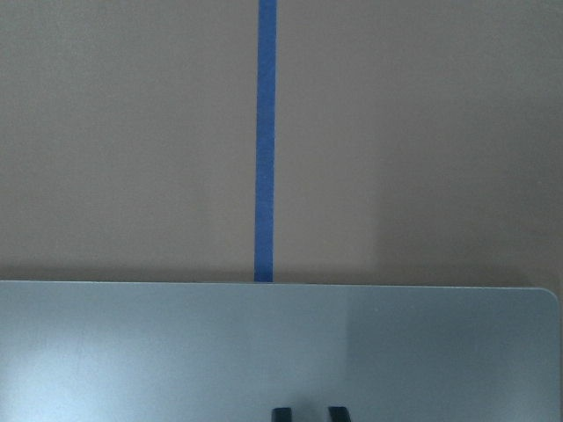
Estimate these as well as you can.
How far is the point at (260, 87) from where the picture was taken (metres)? Answer in JSON. Answer: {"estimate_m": 0.227}
What's the camera depth reading for the point at (462, 67) (metres)? Answer in JSON. Answer: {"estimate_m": 0.224}
Give the depth of the point at (556, 373) relative to the camera. (Unit: metres) Answer in JSON. Answer: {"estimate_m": 0.207}
how far the point at (299, 250) from the point at (260, 87)
(Unit: metres) Answer in JSON. Answer: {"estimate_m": 0.093}
How far back from the lens is the point at (87, 218) (metres)? Answer in JSON. Answer: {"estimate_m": 0.227}
